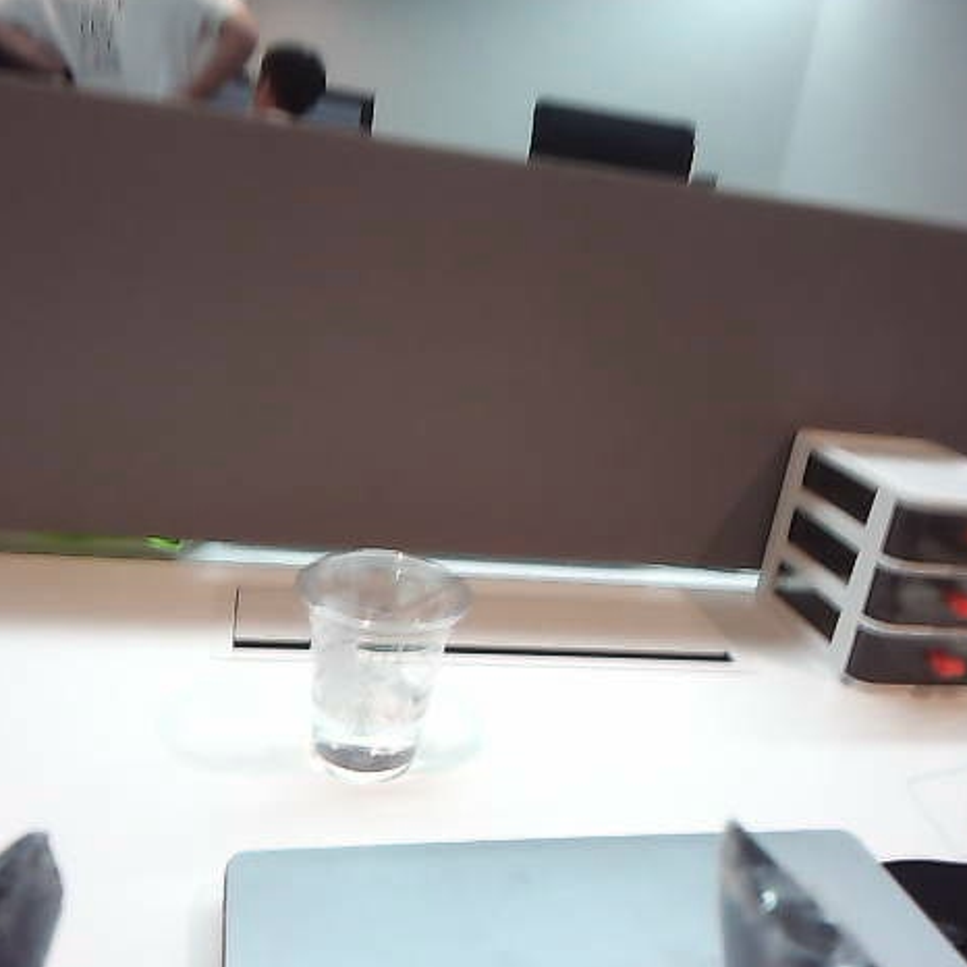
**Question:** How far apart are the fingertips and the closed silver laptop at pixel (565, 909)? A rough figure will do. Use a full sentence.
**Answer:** The closed silver laptop at pixel (565, 909) sits 355 mm from the gripper's fingertips.

